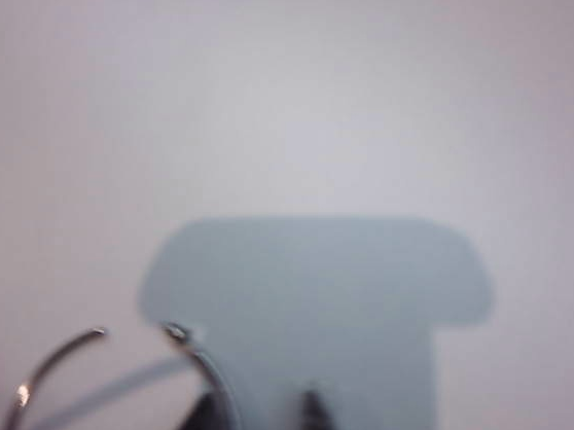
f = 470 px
please estimate depth for the surface at 337,352
(Unit: inches) Reply in plain English. Answer: 3.8 inches or so.
closer to camera: the surface at 110,29 or the surface at 117,361? Reply in plain English. Answer: The surface at 117,361 is nearer.
i need the depth for the surface at 215,354
(Unit: inches) Reply in plain English. Answer: Somewhere near 3.9 inches.
How far is the surface at 337,352 away from the surface at 117,361? (Unit: inches) Reply in plain English. Answer: approx 1.8 inches
Tell me how far into the scene the surface at 266,33 sits, measured from the camera. (Unit: inches) Reply in plain English. Answer: Around 4.7 inches.
Compute the depth of the surface at 299,110 in camera coordinates. (Unit: inches) Reply in plain English. Answer: Roughly 4.4 inches from the viewpoint.
What distance separates the surface at 225,14 from the camera? (Unit: inches) Reply in plain English. Answer: 4.8 inches, roughly.
